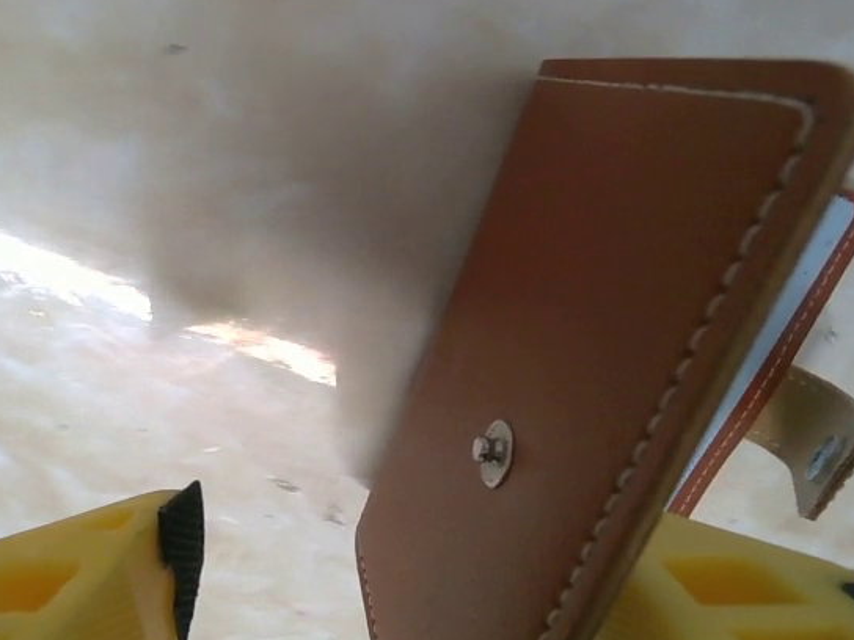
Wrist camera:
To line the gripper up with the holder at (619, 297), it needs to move 1.1 inches right.
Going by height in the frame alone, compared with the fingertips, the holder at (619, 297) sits higher.
